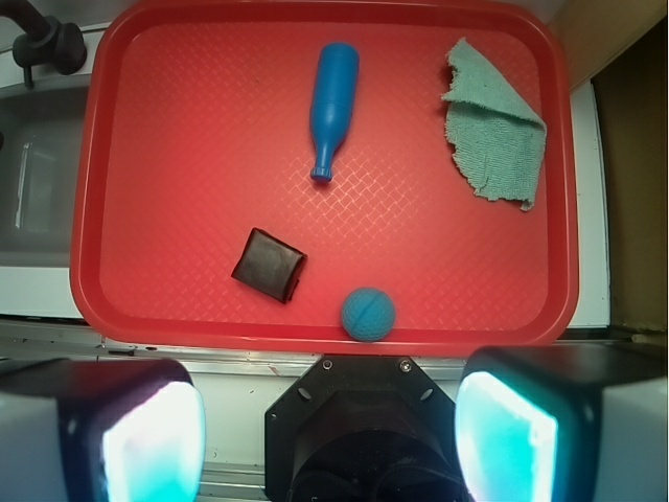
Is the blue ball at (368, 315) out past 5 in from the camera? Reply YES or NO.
YES
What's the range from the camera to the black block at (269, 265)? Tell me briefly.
Somewhere near 10.2 in.
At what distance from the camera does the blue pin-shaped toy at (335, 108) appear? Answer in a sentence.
The camera is 10.5 in from the blue pin-shaped toy at (335, 108).
